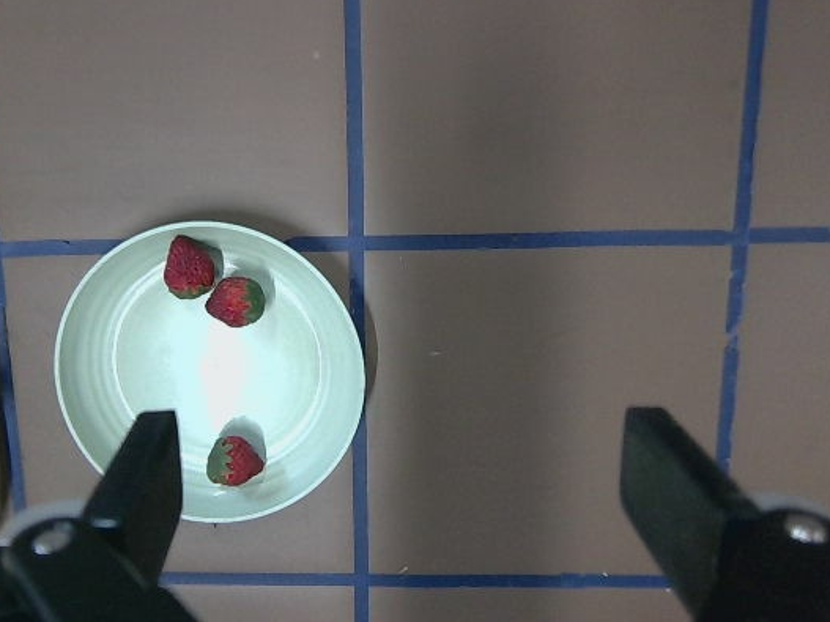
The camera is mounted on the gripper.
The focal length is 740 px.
Edge to edge, the strawberry at column 188, row 276 spans 3.0 centimeters.
The distance from the camera to the strawberry at column 188, row 276 is 44.9 centimeters.
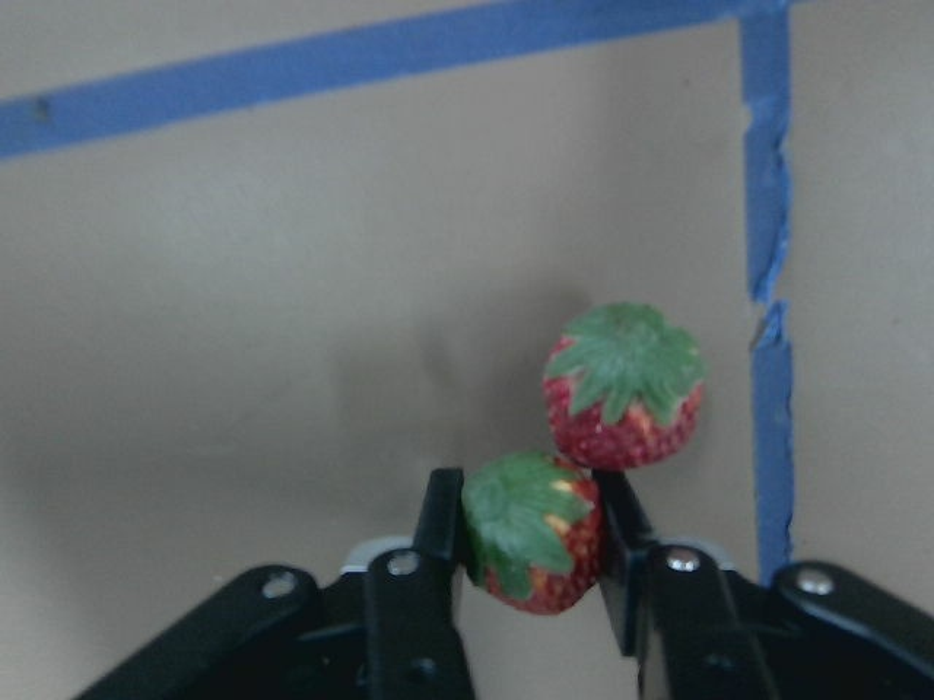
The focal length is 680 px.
The distance from the camera to the strawberry at column 623, row 372 is 12.2 centimeters.
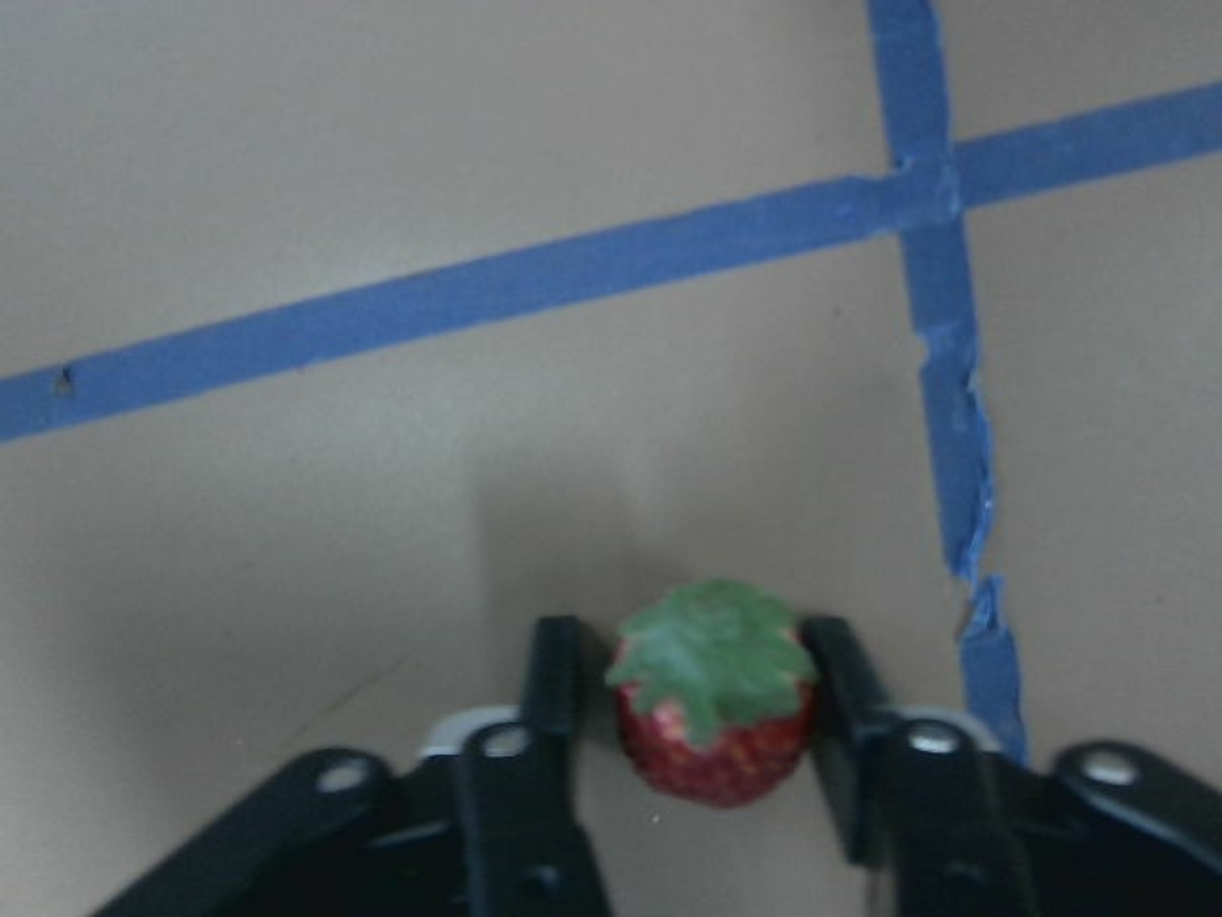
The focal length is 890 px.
The distance from the camera to the strawberry is 12.8 centimeters.
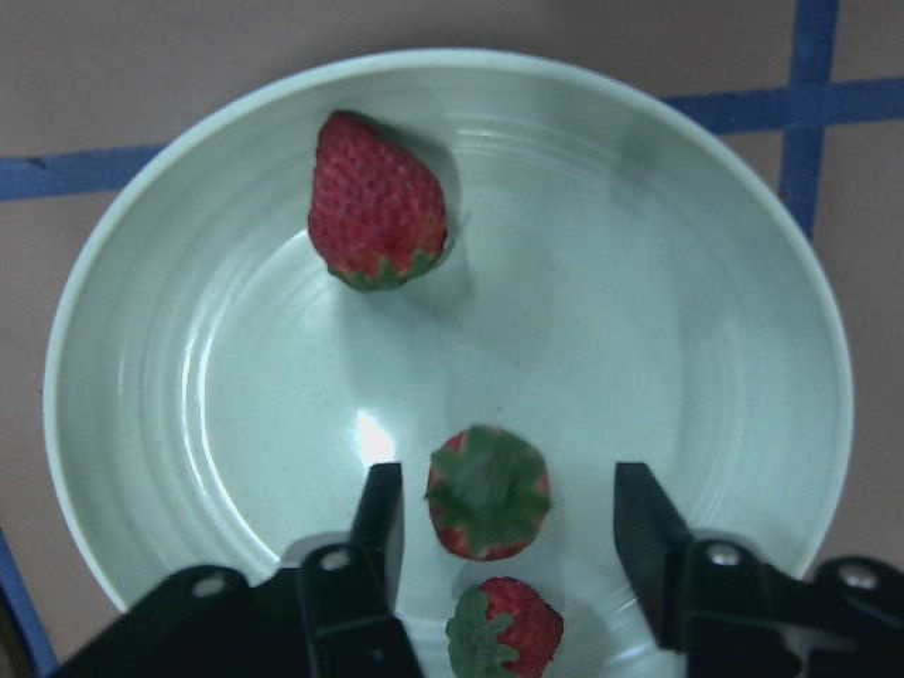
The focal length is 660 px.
The distance from the camera to the strawberry at column 377, row 204 is 13.9 centimeters.
